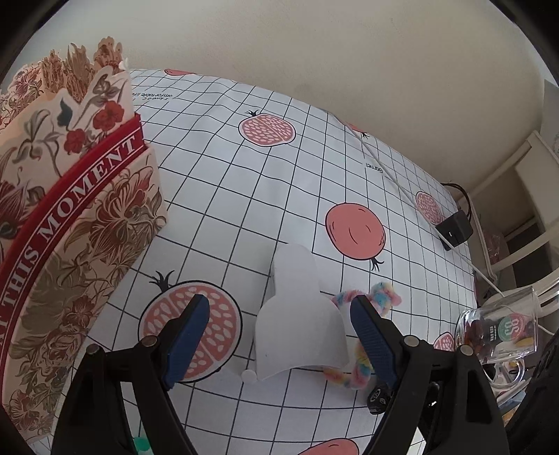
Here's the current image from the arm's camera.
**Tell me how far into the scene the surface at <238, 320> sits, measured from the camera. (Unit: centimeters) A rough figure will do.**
About 13 cm

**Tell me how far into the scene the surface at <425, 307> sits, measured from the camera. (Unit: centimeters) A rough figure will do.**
About 18 cm

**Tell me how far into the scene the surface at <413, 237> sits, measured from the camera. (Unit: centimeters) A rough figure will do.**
About 21 cm

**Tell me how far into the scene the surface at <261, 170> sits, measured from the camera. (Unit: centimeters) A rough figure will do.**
About 18 cm

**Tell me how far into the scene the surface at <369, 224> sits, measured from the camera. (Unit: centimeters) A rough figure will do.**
About 20 cm

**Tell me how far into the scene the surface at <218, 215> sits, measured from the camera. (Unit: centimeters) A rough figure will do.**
About 15 cm

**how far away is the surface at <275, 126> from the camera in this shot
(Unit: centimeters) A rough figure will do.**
About 22 cm

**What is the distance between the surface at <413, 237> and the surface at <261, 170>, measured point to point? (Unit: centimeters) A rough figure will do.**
About 19 cm

